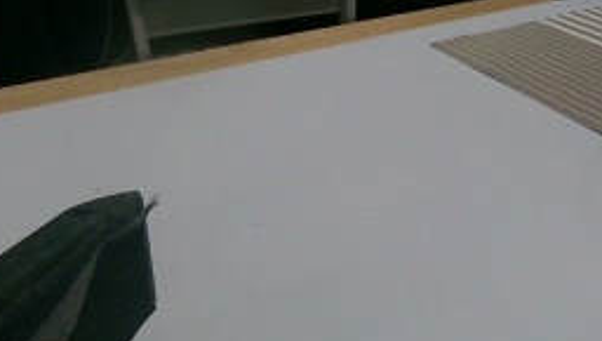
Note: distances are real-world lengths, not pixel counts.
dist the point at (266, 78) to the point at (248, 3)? 142.5 centimetres.
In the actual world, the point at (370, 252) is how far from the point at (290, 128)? 13.9 centimetres.
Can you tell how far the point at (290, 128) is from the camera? 37.4 centimetres.
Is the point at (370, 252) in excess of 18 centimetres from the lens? Yes.
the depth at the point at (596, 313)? 22.5 centimetres.
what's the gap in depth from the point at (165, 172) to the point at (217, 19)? 143.4 centimetres.
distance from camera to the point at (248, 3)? 177.6 centimetres.
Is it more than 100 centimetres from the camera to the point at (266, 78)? No.
